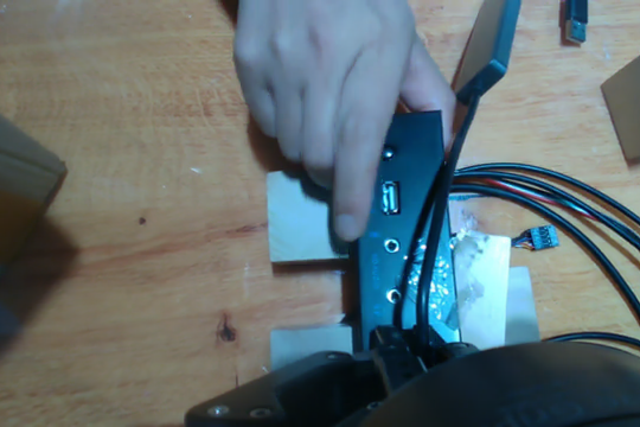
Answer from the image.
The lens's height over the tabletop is 32.5 centimetres.
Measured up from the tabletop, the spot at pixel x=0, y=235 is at 2.9 centimetres.
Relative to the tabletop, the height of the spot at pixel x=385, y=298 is 10.7 centimetres.
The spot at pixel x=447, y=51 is 0.0 centimetres above the tabletop.
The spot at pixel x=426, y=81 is 8.0 centimetres above the tabletop.
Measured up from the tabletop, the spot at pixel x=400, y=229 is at 9.5 centimetres.
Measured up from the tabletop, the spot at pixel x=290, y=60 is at 11.0 centimetres.
